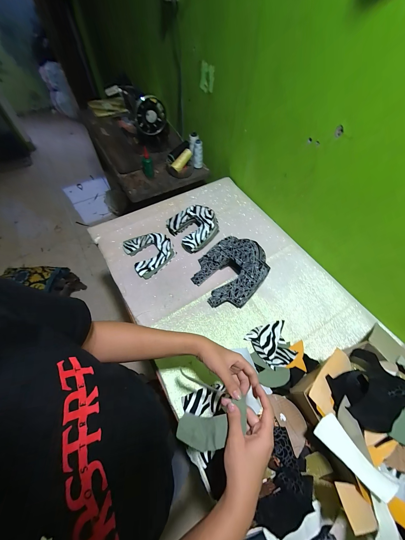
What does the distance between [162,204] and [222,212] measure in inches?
9.48

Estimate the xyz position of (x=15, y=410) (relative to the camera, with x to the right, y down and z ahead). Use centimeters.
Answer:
(-13.4, 10.1, 14.8)

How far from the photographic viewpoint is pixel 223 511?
0.248 meters

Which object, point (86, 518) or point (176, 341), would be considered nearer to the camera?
point (86, 518)

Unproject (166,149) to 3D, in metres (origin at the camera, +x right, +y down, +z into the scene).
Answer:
(-0.172, -0.573, 0.980)

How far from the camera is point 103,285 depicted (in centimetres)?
148.5

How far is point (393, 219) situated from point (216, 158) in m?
0.671

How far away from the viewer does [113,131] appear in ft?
3.449

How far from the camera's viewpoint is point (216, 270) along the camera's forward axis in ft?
2.146

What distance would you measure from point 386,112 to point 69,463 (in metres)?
0.701

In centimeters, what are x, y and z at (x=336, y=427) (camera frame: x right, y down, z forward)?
(24.1, 28.4, 37.1)

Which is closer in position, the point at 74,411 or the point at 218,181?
the point at 74,411

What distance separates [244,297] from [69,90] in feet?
7.720

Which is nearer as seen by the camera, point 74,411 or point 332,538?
point 74,411

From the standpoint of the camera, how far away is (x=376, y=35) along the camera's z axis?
0.362 m

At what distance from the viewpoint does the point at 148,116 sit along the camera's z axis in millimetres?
822

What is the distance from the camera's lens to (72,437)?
166 mm

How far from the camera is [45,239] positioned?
1590 millimetres

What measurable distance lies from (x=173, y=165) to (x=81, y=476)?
92.1 cm

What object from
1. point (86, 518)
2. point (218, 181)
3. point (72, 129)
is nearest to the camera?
point (86, 518)

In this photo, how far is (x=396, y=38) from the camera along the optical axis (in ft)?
1.143

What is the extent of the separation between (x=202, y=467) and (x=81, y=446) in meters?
0.372

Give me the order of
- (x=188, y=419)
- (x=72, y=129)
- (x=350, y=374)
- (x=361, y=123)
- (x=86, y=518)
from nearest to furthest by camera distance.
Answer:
(x=86, y=518) < (x=188, y=419) < (x=350, y=374) < (x=361, y=123) < (x=72, y=129)
